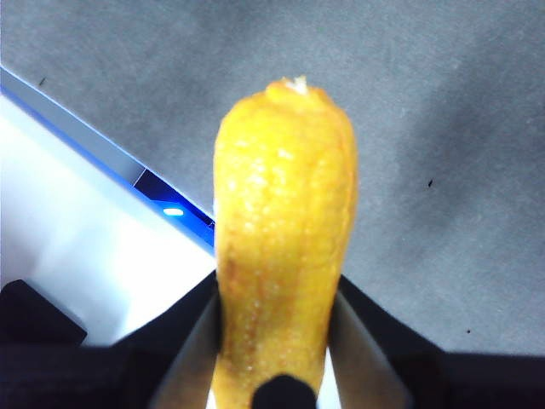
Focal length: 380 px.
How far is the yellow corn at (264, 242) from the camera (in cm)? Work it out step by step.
True size ≈ 3.6 cm
Edge pixels: (215, 242), (346, 243)
Apparent size = √((346 - 215)² + (243 - 242)²) = 131 px
Depth = focal length · true size / apparent size = 380 · 3.6 / 131 = 10.4 cm
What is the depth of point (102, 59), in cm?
34.0
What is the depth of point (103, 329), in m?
0.357
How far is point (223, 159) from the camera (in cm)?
9.7
